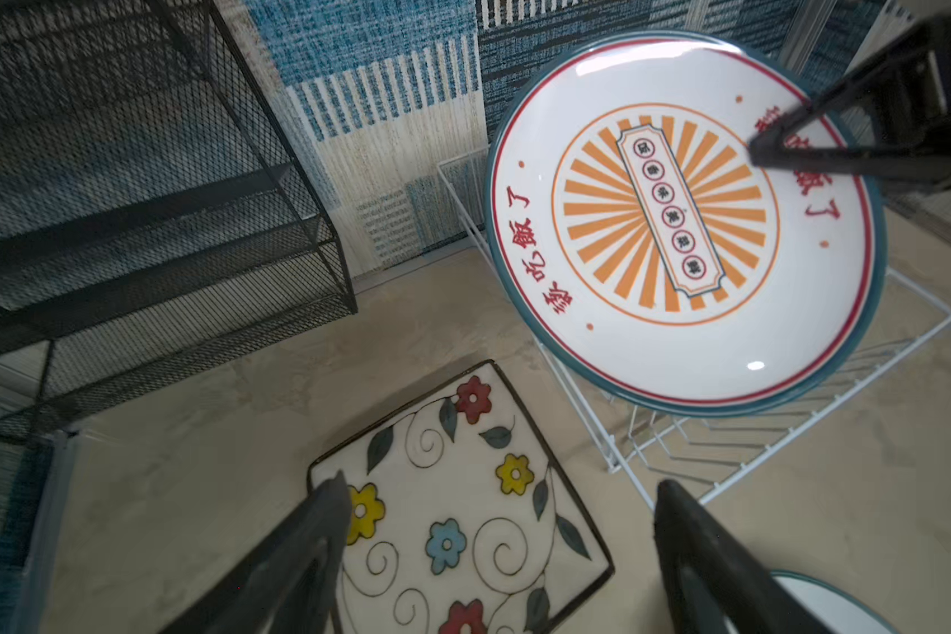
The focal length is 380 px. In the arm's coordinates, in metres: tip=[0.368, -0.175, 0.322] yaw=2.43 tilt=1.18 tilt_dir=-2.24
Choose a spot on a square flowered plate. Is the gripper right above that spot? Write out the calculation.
Square flowered plate: pixel (467, 486)
Going straight down, the gripper lands at: (535, 588)
Error right in the picture ≈ -0.060 m
Error up in the picture ≈ 0.072 m
Picture right, in the arm's axes = (cos(yaw), sin(yaw)) = (cos(2.43), sin(2.43)) = (-0.757, 0.653)
Picture up, in the arm's axes = (-sin(yaw), cos(yaw)) = (-0.653, -0.757)
Move = error right × picture right + error up × picture up = -0.060 × (-0.757, 0.653) + 0.072 × (-0.653, -0.757) = (-0.002, -0.094) m
Goal = tip + move = (0.368, -0.175) + (-0.002, -0.094) = (0.366, -0.269) m
Length of the move = √((-0.002)² + (-0.094)²) = 0.094 m
Lined up (within 0.02 m)? 0.094 ≥ 0.02, so no
